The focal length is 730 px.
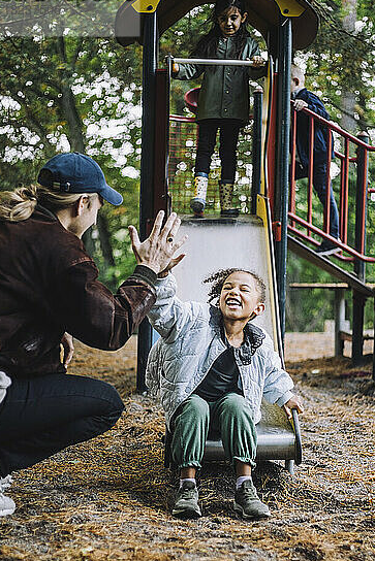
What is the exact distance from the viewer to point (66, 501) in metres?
3.15

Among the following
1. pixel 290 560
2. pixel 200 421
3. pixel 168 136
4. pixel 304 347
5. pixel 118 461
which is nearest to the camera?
pixel 290 560

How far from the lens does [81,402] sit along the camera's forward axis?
284cm

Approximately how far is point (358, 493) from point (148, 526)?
1147 millimetres

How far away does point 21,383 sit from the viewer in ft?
8.94

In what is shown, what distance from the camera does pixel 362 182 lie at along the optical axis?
6839 mm

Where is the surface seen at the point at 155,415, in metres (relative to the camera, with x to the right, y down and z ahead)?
(-0.23, 0.97, 5.31)

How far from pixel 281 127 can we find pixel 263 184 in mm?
403

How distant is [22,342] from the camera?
8.81ft

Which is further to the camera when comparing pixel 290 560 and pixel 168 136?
pixel 168 136

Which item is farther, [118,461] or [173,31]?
[173,31]

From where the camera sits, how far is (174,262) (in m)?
2.95

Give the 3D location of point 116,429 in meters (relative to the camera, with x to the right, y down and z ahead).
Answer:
(-0.47, 0.98, 4.81)

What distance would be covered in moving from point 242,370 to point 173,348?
0.34 meters

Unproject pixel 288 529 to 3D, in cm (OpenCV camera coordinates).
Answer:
(40, 97, 287)

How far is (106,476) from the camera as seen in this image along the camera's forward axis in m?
3.62

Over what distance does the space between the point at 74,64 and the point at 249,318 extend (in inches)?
341

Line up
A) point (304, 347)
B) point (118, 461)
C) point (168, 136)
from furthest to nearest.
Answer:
1. point (304, 347)
2. point (168, 136)
3. point (118, 461)

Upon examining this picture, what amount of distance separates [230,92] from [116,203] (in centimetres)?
278

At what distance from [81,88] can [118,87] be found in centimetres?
58

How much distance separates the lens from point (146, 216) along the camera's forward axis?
5.60m

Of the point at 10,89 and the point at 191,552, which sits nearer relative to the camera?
the point at 191,552

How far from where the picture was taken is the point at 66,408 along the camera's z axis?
110 inches
